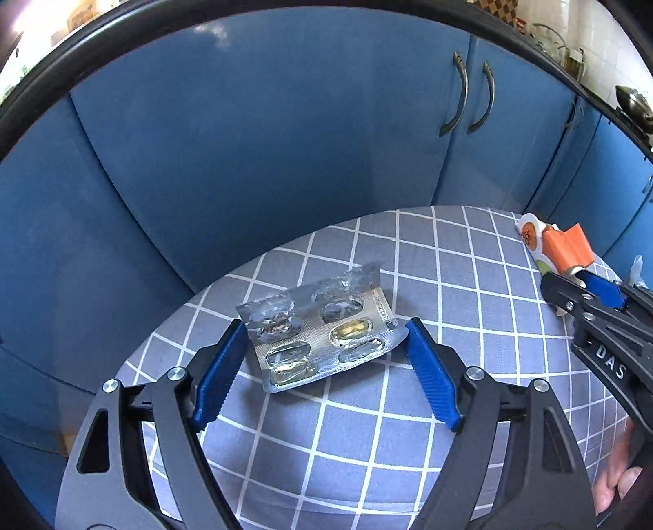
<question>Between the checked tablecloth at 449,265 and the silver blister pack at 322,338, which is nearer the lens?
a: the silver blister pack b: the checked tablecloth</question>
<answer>a</answer>
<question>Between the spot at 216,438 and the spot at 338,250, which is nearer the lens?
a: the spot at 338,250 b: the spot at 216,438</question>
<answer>b</answer>
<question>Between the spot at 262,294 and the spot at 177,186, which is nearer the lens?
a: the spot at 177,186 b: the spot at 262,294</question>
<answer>b</answer>
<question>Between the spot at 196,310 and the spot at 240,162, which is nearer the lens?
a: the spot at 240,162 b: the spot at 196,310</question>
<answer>b</answer>
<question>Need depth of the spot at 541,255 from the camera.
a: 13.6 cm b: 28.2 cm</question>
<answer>a</answer>
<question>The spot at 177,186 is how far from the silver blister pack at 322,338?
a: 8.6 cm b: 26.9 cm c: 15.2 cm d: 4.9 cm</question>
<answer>c</answer>
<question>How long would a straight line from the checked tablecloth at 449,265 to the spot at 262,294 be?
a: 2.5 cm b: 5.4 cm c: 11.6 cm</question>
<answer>c</answer>
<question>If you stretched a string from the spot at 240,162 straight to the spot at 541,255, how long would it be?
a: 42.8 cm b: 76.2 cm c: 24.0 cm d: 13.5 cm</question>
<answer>c</answer>
